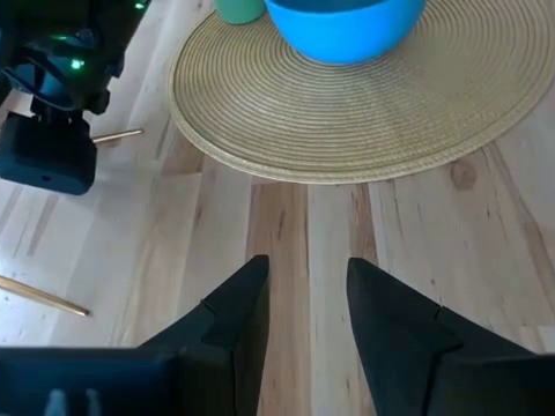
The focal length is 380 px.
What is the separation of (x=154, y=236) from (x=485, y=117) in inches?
10.58

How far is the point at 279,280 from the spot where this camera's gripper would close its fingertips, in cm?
13.8

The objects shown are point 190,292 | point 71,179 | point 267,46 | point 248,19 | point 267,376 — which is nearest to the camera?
point 267,376

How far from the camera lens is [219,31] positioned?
0.44m

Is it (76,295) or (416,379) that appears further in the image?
(76,295)

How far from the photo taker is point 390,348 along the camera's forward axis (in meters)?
0.08

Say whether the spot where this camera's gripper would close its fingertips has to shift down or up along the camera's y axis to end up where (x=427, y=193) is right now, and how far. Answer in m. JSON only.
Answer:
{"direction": "up", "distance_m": 0.030}

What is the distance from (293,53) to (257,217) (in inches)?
7.79

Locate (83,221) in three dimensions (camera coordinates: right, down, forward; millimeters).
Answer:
(-161, 11, 311)

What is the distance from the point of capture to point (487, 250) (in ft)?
0.74

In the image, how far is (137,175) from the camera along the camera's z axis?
0.33 metres

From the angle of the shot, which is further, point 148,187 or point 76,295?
point 148,187

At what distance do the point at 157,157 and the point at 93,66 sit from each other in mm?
92

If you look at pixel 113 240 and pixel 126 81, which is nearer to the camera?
pixel 113 240

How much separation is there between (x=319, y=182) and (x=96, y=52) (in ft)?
0.60

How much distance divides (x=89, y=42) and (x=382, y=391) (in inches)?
10.72

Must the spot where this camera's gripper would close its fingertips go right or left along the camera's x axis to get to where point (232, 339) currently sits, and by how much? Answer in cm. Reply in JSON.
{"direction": "left", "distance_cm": 1.8}

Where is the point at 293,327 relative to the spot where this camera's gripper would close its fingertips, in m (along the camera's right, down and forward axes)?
(-0.002, 0.052, 0.115)

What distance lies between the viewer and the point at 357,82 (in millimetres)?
337

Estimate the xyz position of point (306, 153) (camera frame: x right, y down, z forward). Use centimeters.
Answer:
(2.4, -4.4, 30.1)

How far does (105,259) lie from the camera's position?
284 mm

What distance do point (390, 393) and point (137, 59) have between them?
0.47 metres

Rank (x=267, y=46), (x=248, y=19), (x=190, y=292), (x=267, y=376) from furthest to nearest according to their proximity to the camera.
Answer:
(x=248, y=19) > (x=267, y=46) > (x=190, y=292) > (x=267, y=376)

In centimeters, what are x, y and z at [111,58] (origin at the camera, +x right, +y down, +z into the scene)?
(-12.0, -10.8, 27.1)

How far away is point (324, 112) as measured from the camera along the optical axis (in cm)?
32.3

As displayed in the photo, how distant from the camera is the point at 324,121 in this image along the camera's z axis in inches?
12.47

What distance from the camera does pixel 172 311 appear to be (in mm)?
247
